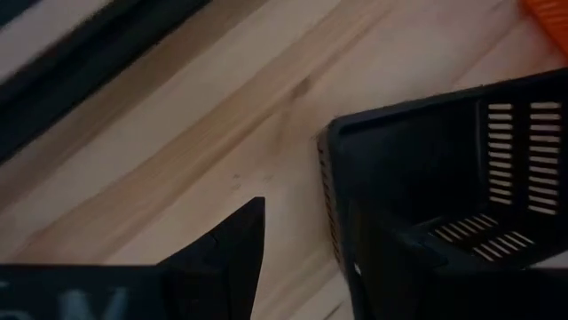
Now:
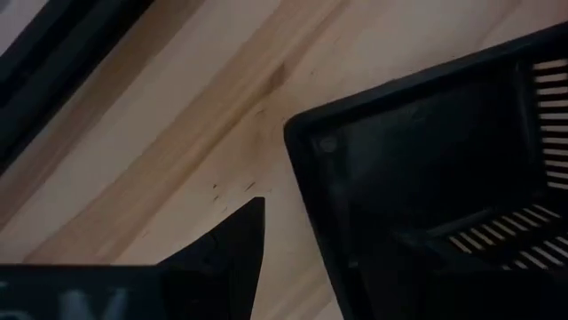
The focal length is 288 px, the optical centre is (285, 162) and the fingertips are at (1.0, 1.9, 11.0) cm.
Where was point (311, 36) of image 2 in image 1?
[332, 58]
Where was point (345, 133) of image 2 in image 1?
[351, 141]
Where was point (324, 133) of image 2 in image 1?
[343, 137]
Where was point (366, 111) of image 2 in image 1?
[371, 125]
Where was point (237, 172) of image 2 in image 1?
[258, 165]
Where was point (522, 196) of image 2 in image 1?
[469, 207]
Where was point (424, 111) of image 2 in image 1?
[409, 130]
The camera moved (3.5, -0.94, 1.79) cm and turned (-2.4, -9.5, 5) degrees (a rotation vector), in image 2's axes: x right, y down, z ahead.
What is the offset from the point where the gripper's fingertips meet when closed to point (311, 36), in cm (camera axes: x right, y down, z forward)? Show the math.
In image 1: (332, 58)
Lens distortion: small
Corrected for the turn = (332, 58) rotated by (2.4, 9.5, -5) degrees = (374, 34)
Parallax in x = 374 - 311 = 63 px
Pixels from centre = 374 - 285 = 89 px
Depth = (focal length × move right - pixels from centre × move ahead) / parallax = (288 × 3.5 - 89 × 1.79) / 63 = (1008 - 159.31) / 63 = 848.69 / 63 = 13.5 cm
Right of the camera = (x - centre x) × depth / focal length = (311 - 285) × 13.5 / 288 = 1.2 cm
Down from the camera = (y - centre y) × depth / focal length = (36 - 162) × 13.5 / 288 = -5.9 cm
From the fingertips = (right, down, depth) - fingertips = (1.2, -5.9, 13.5) - (1.0, 1.9, 11.0) = (0.2, -7.8, 2.5) cm
Between the fingers? no
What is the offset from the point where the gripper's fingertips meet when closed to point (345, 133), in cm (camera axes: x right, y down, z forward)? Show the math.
In image 1: (351, 141)
Lens distortion: small
Corrected for the turn = (351, 141) rotated by (2.4, 9.5, -5) degrees = (401, 119)
Parallax in x = 401 - 345 = 56 px
Pixels from centre = 401 - 285 = 116 px
Depth = (focal length × move right - pixels from centre × move ahead) / parallax = (288 × 3.5 - 116 × 1.79) / 56 = (1008 - 207.64) / 56 = 800.36 / 56 = 14.3 cm
Right of the camera = (x - centre x) × depth / focal length = (345 - 285) × 14.3 / 288 = 3.0 cm
Down from the camera = (y - centre y) × depth / focal length = (133 - 162) × 14.3 / 288 = -1.4 cm
From the fingertips = (right, down, depth) - fingertips = (3.0, -1.4, 14.3) - (1.0, 1.9, 11.0) = (2.0, -3.3, 3.3) cm
Between the fingers? no
